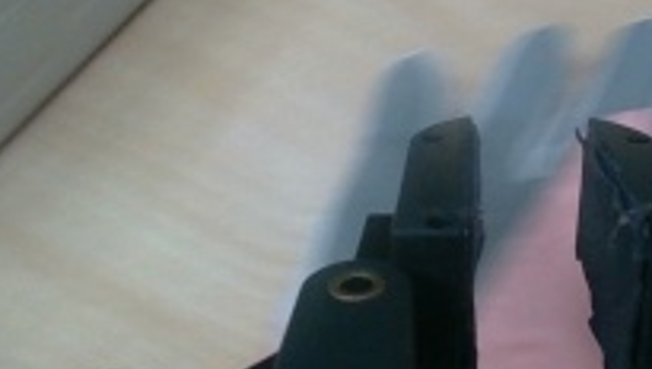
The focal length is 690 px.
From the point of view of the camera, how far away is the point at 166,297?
0.222 metres

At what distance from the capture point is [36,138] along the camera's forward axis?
0.269m

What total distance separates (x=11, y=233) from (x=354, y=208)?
0.114 m

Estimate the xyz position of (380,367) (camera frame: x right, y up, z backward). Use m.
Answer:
(0.005, -0.016, -0.062)

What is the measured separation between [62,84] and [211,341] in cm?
12.5

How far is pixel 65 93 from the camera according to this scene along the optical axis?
277 millimetres

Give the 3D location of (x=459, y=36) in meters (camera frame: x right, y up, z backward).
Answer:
(0.049, 0.054, -0.248)

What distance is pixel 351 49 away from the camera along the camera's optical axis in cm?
25.6

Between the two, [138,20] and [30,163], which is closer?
[30,163]

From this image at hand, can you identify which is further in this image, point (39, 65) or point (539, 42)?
point (39, 65)

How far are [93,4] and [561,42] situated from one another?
0.170 metres

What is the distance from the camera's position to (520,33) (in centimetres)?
24.1

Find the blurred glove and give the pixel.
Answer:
[535, 306]

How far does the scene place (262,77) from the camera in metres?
0.259

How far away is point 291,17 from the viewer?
0.893 feet

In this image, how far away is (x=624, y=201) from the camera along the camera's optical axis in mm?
80

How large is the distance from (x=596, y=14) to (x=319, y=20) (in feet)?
0.343

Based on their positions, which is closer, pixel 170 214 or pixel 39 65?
pixel 170 214
